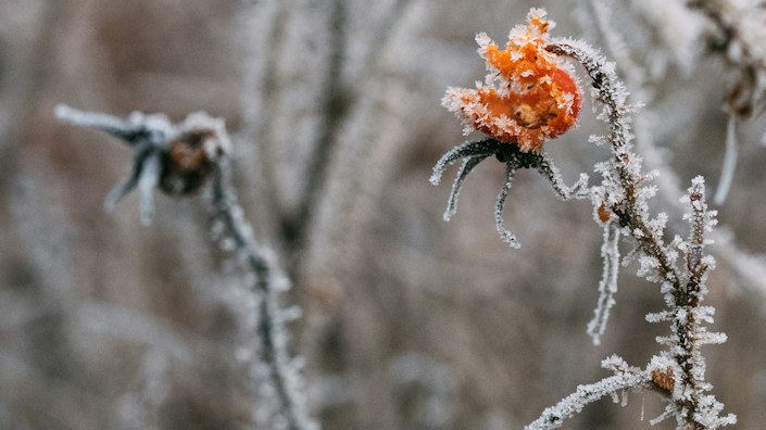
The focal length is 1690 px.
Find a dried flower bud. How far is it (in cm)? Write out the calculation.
Location: (520, 90)
Opposite edges: (498, 139), (551, 22)
Size in the image = sqrt((551 - 498)^2 + (139 - 22)^2) = 128 px
Physical size: about 1.8 cm
Distance from the camera = focal length * physical size / size in the image = 1690 * 1.8 / 128 = 23.8 cm
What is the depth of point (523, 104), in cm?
23.6
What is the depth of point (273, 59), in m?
0.373
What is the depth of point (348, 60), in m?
0.377
